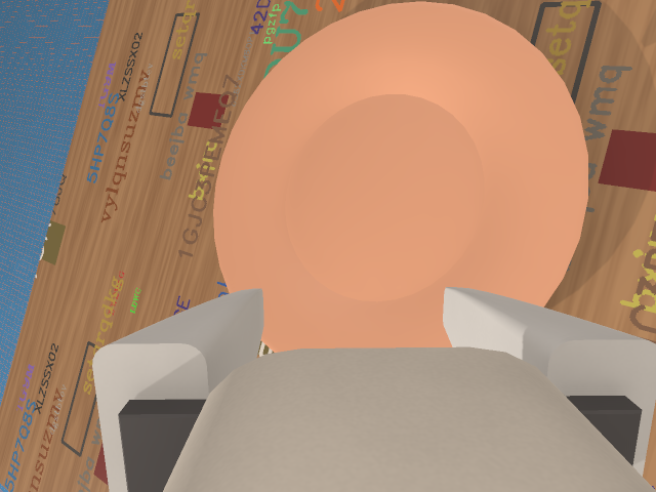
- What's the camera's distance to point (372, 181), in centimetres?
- Roughly 25.0 centimetres.
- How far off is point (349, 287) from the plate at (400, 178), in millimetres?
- I get 66 millimetres.
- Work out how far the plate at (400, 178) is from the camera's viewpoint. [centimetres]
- 24.3 centimetres.
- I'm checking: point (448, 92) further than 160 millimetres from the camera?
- yes
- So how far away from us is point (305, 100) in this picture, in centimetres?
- I'd estimate 27.1 centimetres.
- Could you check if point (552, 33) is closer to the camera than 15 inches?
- yes
